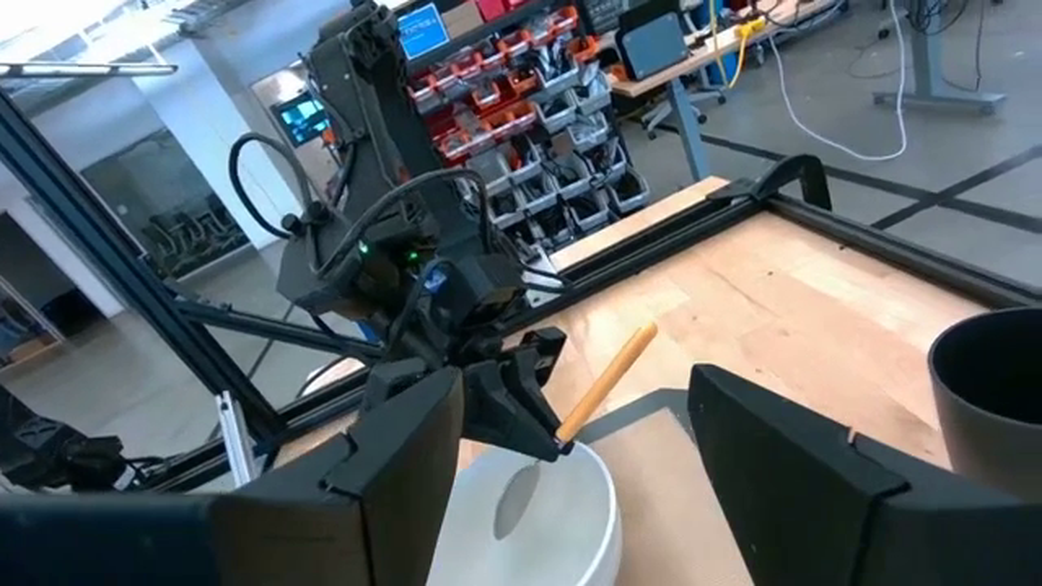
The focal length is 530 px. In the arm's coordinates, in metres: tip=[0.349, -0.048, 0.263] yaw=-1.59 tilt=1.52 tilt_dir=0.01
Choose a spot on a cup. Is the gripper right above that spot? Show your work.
Cup: pixel (985, 352)
Spot straight below the gripper: below the image
Error right in the image ~ 0.165 m
Error up in the image ~ 0.126 m
Image right, in the arm's axes = (cos(yaw), sin(yaw)) = (cos(-1.59), sin(-1.59)) = (-0.019, -1.000)
Image up, in the arm's axes = (-sin(yaw), cos(yaw)) = (1.000, -0.019)
Move = error right * image right + error up * image up = 0.165 * (-0.019, -1.000) + 0.126 * (1.000, -0.019) = (0.123, -0.167) m
New position = tip + move = (0.349, -0.048) + (0.123, -0.167) = (0.472, -0.215) m
Distance to move = sqrt(0.123**2 + (-0.167)**2) = 0.207 m
Lined up (within 0.02 m)? 0.207 >= 0.02, so no
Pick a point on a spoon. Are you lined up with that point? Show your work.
Spoon: pixel (518, 490)
Spot straight below the gripper: below the image
Error right in the image ~ -0.117 m
Error up in the image ~ 0.223 m
Image right, in the arm's axes = (cos(yaw), sin(yaw)) = (cos(-1.59), sin(-1.59)) = (-0.019, -1.000)
Image up, in the arm's axes = (-sin(yaw), cos(yaw)) = (1.000, -0.019)
Move = error right * image right + error up * image up = -0.117 * (-0.019, -1.000) + 0.223 * (1.000, -0.019) = (0.225, 0.113) m
New position = tip + move = (0.349, -0.048) + (0.225, 0.113) = (0.574, 0.065) m
Distance to move = sqrt(0.225**2 + 0.113**2) = 0.252 m
Lined up (within 0.02 m)? 0.252 >= 0.02, so no
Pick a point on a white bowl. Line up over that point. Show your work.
White bowl: pixel (562, 546)
Spot straight below the gripper: below the image
Error right in the image ~ -0.096 m
Error up in the image ~ 0.189 m
Image right, in the arm's axes = (cos(yaw), sin(yaw)) = (cos(-1.59), sin(-1.59)) = (-0.019, -1.000)
Image up, in the arm's axes = (-sin(yaw), cos(yaw)) = (1.000, -0.019)
Move = error right * image right + error up * image up = -0.096 * (-0.019, -1.000) + 0.189 * (1.000, -0.019) = (0.191, 0.092) m
New position = tip + move = (0.349, -0.048) + (0.191, 0.092) = (0.540, 0.044) m
Distance to move = sqrt(0.191**2 + 0.092**2) = 0.212 m
Lined up already (within 0.02 m)? 0.212 >= 0.02, so no
